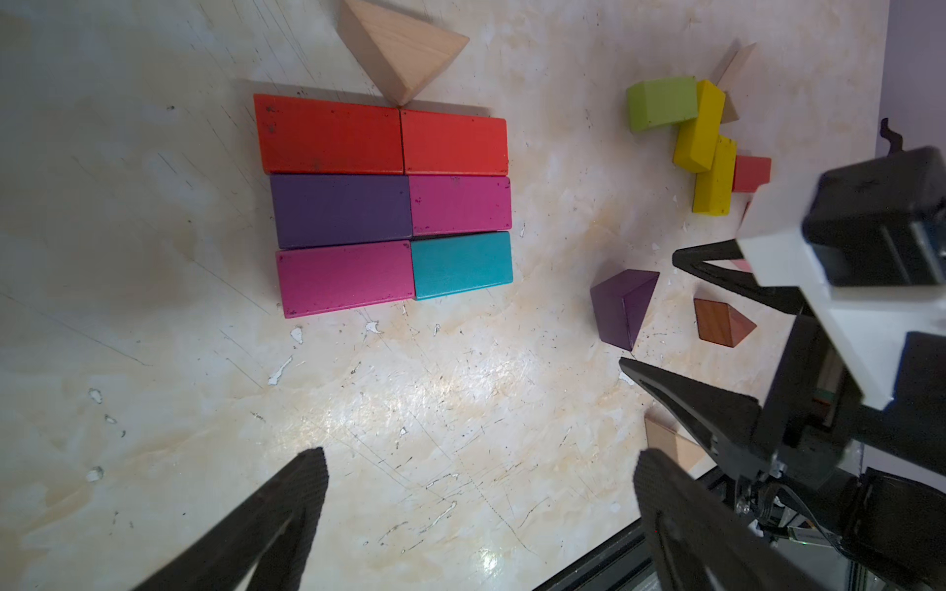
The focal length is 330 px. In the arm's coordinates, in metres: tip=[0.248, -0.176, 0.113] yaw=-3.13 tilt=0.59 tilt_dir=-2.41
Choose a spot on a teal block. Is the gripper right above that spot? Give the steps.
Teal block: at (458, 263)
Spot straight below the gripper: (395, 363)
Offset right in the image ≈ 0.033 m
Offset up in the image ≈ 0.053 m
Image right, in the arm's axes = (cos(yaw), sin(yaw)) = (cos(-3.13), sin(-3.13)) = (-1.000, -0.012)
Image up, in the arm's axes = (-sin(yaw), cos(yaw)) = (0.012, -1.000)
Move = offset right × image right + offset up × image up = 0.033 × (-1.000, -0.012) + 0.053 × (0.012, -1.000) = (-0.032, -0.053) m
New position = tip + move = (0.248, -0.176) + (-0.032, -0.053) = (0.216, -0.229) m
Length of the move = √((-0.032)² + (-0.053)²) = 0.062 m
Lined up (within 0.02 m)? 0.062 ≥ 0.02, so no
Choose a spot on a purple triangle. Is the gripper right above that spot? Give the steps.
Purple triangle: at (622, 294)
Spot straight below the gripper: (395, 363)
Offset right in the image ≈ 0.151 m
Offset up in the image ≈ 0.031 m
Image right, in the arm's axes = (cos(yaw), sin(yaw)) = (cos(-3.13), sin(-3.13)) = (-1.000, -0.012)
Image up, in the arm's axes = (-sin(yaw), cos(yaw)) = (0.012, -1.000)
Move = offset right × image right + offset up × image up = 0.151 × (-1.000, -0.012) + 0.031 × (0.012, -1.000) = (-0.151, -0.033) m
New position = tip + move = (0.248, -0.176) + (-0.151, -0.033) = (0.097, -0.209) m
Length of the move = √((-0.151)² + (-0.033)²) = 0.155 m
Lined up (within 0.02 m)? 0.155 ≥ 0.02, so no
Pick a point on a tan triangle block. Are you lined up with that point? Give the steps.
Tan triangle block: at (402, 50)
Spot straight below the gripper: (395, 363)
Offset right in the image ≈ 0.000 m
Offset up in the image ≈ 0.141 m
Image right, in the arm's axes = (cos(yaw), sin(yaw)) = (cos(-3.13), sin(-3.13)) = (-1.000, -0.012)
Image up, in the arm's axes = (-sin(yaw), cos(yaw)) = (0.012, -1.000)
Move = offset right × image right + offset up × image up = 0.000 × (-1.000, -0.012) + 0.141 × (0.012, -1.000) = (0.002, -0.141) m
New position = tip + move = (0.248, -0.176) + (0.002, -0.141) = (0.250, -0.317) m
Length of the move = √(0.002² + (-0.141)²) = 0.141 m
Lined up (within 0.02 m)? 0.141 ≥ 0.02, so no
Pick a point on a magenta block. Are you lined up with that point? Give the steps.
Magenta block: at (336, 278)
Spot straight below the gripper: (395, 363)
Offset right in the image ≈ -0.029 m
Offset up in the image ≈ 0.047 m
Image right, in the arm's axes = (cos(yaw), sin(yaw)) = (cos(-3.13), sin(-3.13)) = (-1.000, -0.012)
Image up, in the arm's axes = (-sin(yaw), cos(yaw)) = (0.012, -1.000)
Move = offset right × image right + offset up × image up = -0.029 × (-1.000, -0.012) + 0.047 × (0.012, -1.000) = (0.030, -0.047) m
New position = tip + move = (0.248, -0.176) + (0.030, -0.047) = (0.278, -0.223) m
Length of the move = √(0.030² + (-0.047)²) = 0.056 m
Lined up (within 0.02 m)? 0.056 ≥ 0.02, so no
